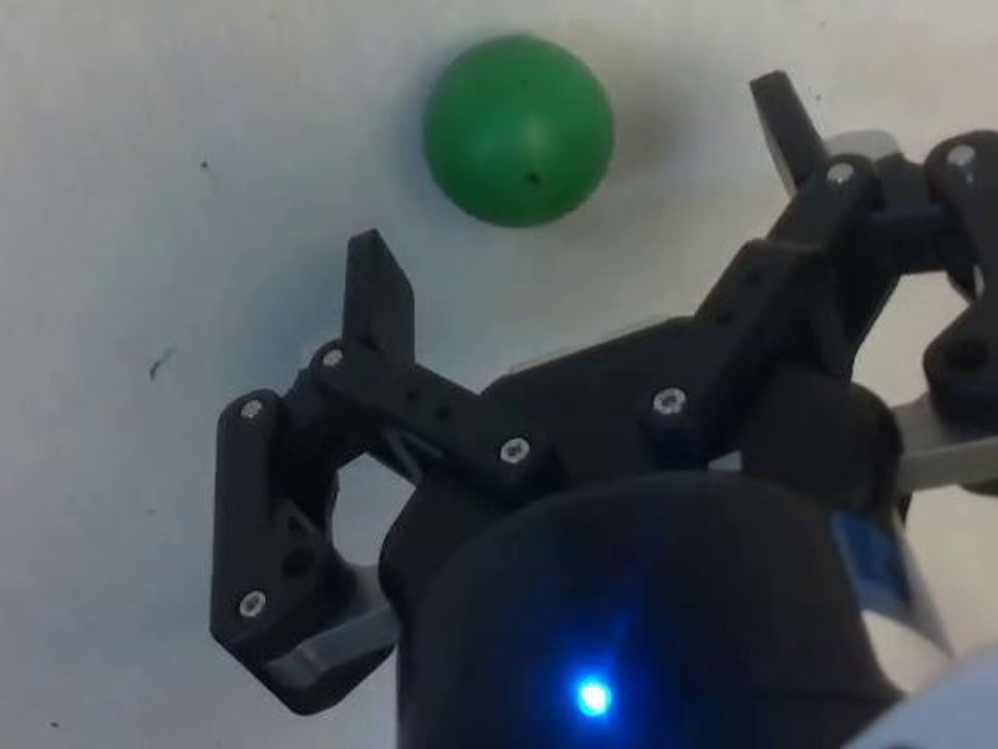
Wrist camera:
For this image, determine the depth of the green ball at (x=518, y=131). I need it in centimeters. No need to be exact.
Around 24 centimeters.
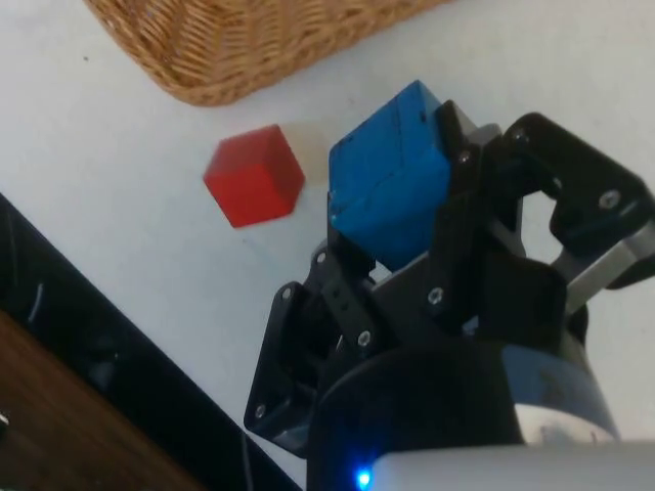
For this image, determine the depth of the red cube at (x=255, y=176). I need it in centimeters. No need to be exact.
Around 42 centimeters.
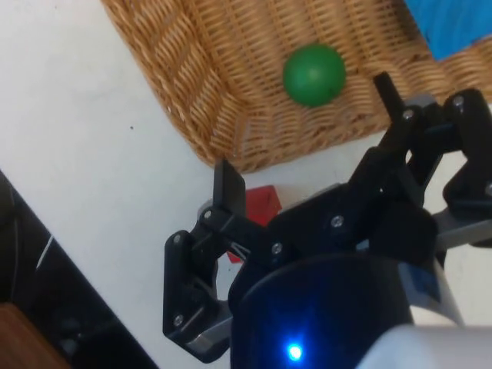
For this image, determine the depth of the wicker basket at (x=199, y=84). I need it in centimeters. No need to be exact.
Around 35 centimeters.
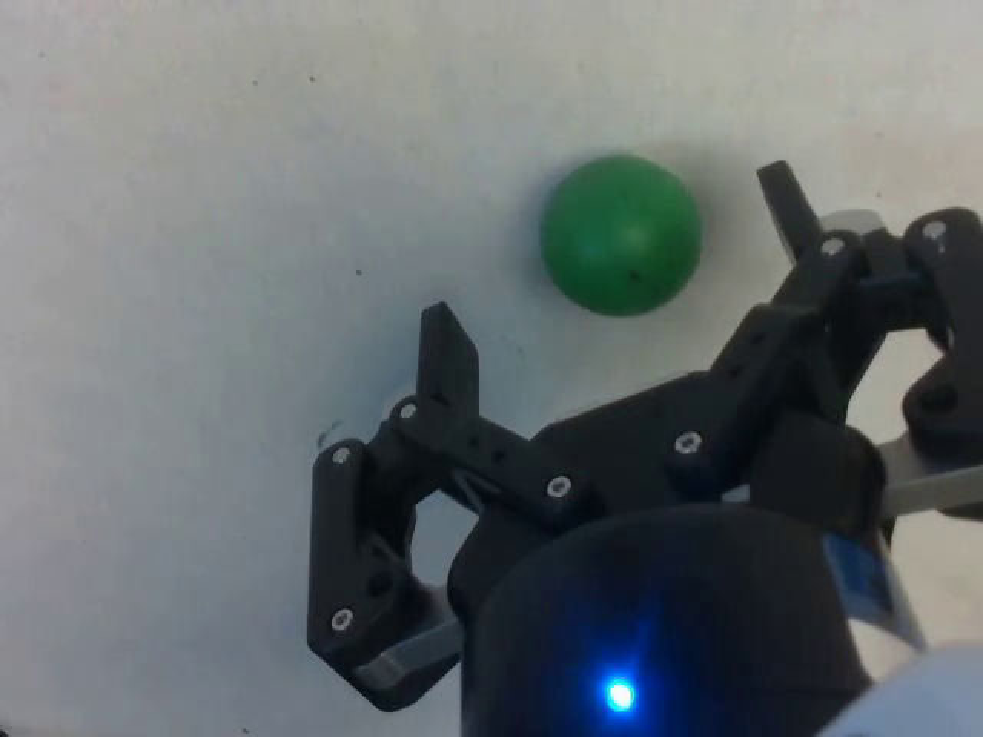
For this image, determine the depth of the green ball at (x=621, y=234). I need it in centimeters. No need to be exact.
Around 24 centimeters.
